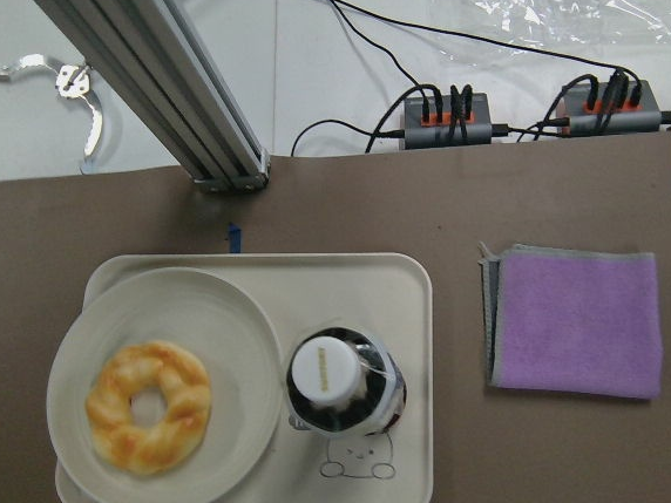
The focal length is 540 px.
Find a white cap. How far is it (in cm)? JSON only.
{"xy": [326, 372], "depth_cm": 24.8}
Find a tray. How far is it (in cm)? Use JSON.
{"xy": [311, 482], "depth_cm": 43.3}
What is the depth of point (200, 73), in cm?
34.8
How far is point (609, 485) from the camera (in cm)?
41.3
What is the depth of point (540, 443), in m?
0.426
